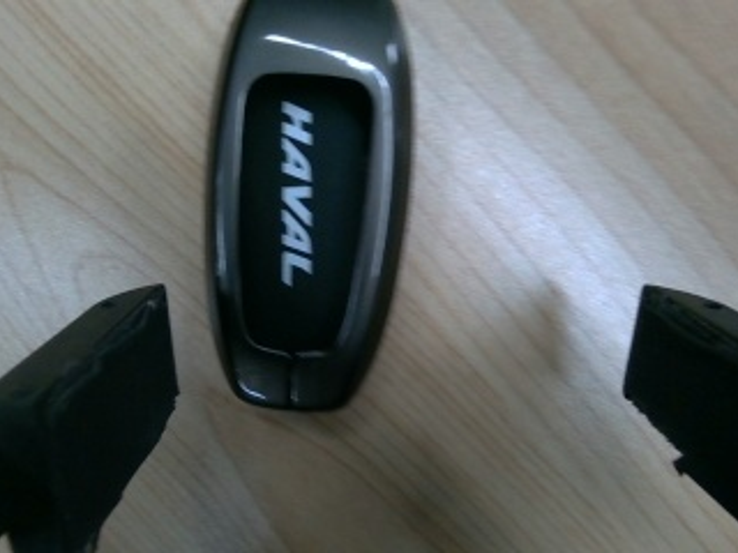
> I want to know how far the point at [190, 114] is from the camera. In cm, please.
11.4
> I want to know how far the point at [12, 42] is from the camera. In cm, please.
11.3
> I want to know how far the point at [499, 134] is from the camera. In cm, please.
11.4
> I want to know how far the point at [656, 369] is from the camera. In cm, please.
8.4
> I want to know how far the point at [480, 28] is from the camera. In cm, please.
11.4
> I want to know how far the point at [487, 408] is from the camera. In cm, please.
11.6
